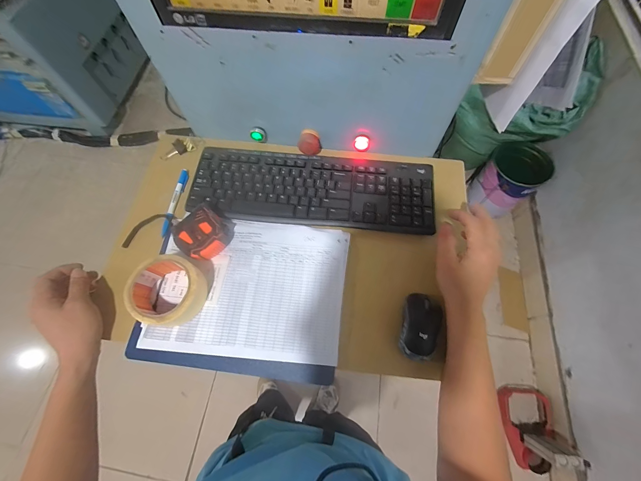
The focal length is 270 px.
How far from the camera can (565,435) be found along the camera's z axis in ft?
3.789

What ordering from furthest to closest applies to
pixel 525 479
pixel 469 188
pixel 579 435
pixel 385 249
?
pixel 469 188
pixel 525 479
pixel 579 435
pixel 385 249

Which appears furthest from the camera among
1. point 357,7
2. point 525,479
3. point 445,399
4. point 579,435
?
point 525,479

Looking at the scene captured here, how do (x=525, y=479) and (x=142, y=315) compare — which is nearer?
(x=142, y=315)

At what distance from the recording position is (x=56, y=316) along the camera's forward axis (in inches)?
15.24

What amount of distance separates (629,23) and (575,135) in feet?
1.454

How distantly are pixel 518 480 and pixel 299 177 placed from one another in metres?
1.663

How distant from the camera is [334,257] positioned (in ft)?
1.486

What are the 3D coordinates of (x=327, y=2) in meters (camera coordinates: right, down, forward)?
(0.008, -0.282, 0.324)

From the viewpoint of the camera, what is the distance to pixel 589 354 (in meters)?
1.096

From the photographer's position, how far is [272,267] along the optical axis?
448 mm

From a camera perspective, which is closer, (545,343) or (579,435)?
(579,435)

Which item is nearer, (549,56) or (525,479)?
(549,56)

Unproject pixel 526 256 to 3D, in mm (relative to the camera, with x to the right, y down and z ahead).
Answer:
(1163, 90, 1538)

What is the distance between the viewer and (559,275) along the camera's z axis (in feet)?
4.270

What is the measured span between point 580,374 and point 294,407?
1242mm

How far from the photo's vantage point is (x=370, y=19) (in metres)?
0.335

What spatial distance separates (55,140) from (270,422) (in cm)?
260.2

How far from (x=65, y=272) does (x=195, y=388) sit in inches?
48.21

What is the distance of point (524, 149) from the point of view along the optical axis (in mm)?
1448

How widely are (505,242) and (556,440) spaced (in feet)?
3.355

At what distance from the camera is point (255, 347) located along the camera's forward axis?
0.400 meters

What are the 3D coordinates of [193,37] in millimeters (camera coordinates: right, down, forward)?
(-174, -277, 374)
